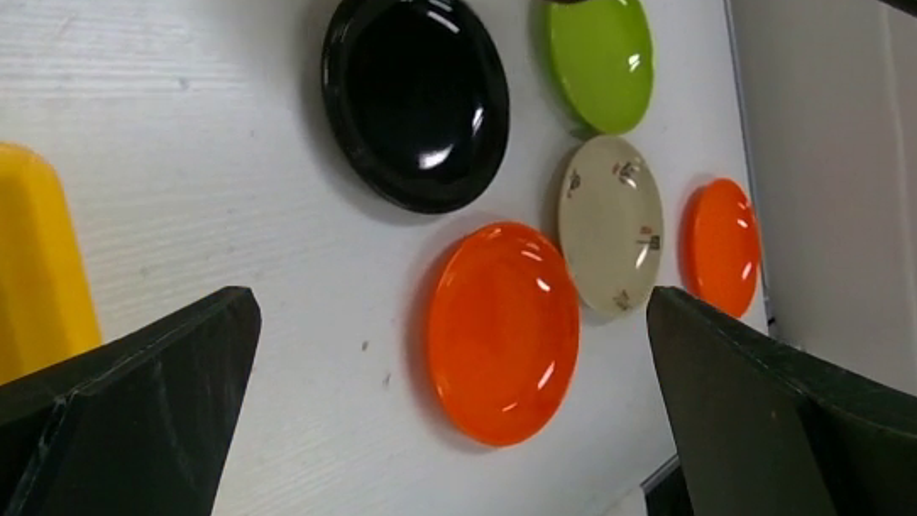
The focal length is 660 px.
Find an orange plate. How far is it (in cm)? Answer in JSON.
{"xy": [501, 335], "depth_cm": 46.2}
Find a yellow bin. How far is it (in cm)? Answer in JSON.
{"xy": [9, 293], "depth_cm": 26.2}
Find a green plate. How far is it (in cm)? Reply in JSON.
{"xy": [599, 36], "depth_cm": 56.6}
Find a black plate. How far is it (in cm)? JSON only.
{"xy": [415, 87], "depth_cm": 41.3}
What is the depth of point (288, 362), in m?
0.35
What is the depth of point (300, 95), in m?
0.37
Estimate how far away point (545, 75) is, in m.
0.52
